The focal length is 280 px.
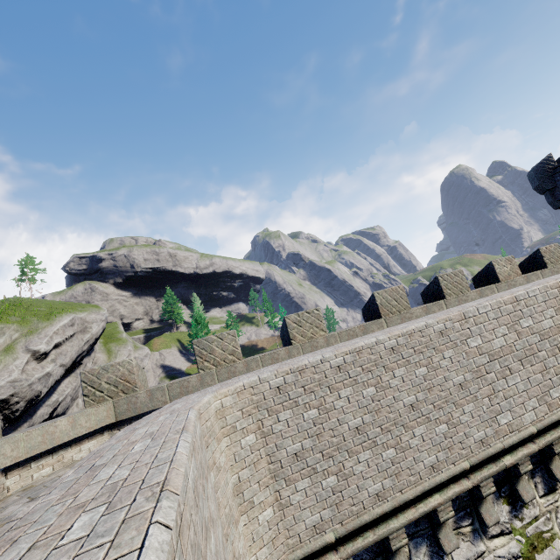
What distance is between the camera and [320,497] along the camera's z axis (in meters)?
4.30

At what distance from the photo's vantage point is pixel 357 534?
4414 mm

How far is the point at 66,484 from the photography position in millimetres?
1911

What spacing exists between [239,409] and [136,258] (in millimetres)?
79878

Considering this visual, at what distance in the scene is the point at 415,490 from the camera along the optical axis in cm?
464

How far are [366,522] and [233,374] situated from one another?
4824 millimetres

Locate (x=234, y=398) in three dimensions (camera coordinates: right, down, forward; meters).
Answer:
(-0.70, 1.80, 4.25)

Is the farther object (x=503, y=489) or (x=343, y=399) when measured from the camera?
(x=503, y=489)

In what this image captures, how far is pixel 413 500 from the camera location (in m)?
4.66

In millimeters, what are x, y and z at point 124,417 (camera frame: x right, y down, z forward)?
(-4067, 3609, 7332)

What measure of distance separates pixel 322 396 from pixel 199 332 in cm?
5270

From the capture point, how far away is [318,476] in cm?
437

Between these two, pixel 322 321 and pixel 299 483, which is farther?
pixel 322 321

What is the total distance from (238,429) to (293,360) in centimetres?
162

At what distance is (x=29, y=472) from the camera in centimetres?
583

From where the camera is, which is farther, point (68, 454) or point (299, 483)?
point (68, 454)

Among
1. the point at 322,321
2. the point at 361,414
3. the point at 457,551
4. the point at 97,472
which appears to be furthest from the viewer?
the point at 322,321

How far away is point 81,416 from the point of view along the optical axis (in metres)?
6.71

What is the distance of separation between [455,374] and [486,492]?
6.86 feet

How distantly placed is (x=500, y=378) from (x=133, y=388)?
887 cm

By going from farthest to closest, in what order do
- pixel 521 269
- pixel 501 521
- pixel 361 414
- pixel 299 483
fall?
pixel 521 269 → pixel 501 521 → pixel 361 414 → pixel 299 483

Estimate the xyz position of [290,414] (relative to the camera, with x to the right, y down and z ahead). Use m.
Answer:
(0.18, 2.15, 4.49)

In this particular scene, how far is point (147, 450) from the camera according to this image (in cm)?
217
